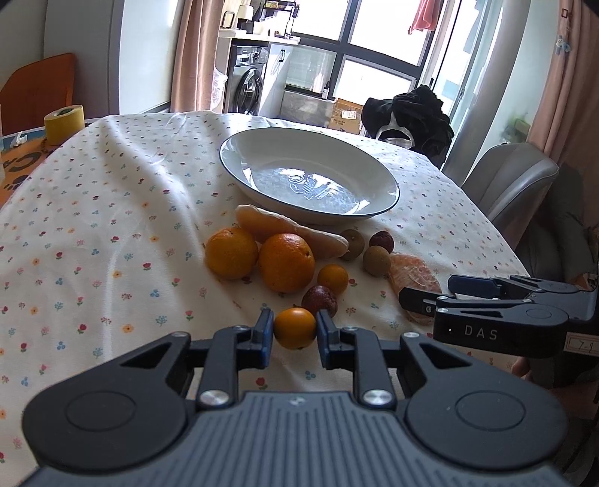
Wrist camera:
Measure the width of the small orange fruit at column 231, row 251 from the image.
A. 0.022 metres
B. 0.007 metres
C. 0.013 metres
D. 0.039 metres
Answer: D. 0.039 metres
Between the dark wrinkled fruit at column 381, row 239 and the small orange fruit at column 231, row 251, which is nearer the lens?
A. the small orange fruit
B. the dark wrinkled fruit
Answer: A. the small orange fruit
What depth does the camera see the white plate at column 309, row 176 at?
A. 1.321 metres
B. 0.672 metres
C. 0.342 metres
D. 0.174 metres
Answer: C. 0.342 metres
Please report the distance between the lens and the floral cloth at column 105, row 230.
A. 0.390 metres
B. 0.111 metres
C. 0.208 metres
Answer: C. 0.208 metres
